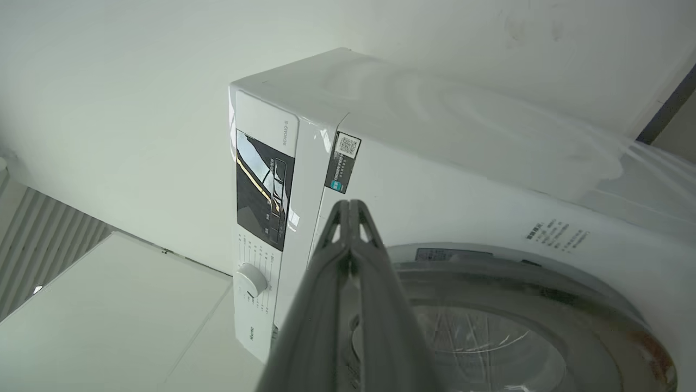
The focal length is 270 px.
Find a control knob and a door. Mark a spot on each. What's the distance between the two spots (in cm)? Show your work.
Control knob: at (251, 280), depth ≈ 42.9 cm
Door: at (489, 338), depth ≈ 43.1 cm
Difference in the image plane ≈ 39.8 cm
Depth difference = 43.1 - 42.9 = 0.2 cm
Distance = sqrt(difference in the image plane^2 + depth difference^2) = sqrt(39.8^2 + 0.2^2) = 39.8 cm
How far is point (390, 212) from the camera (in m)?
0.29
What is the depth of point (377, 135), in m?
0.28
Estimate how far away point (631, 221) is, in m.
0.25
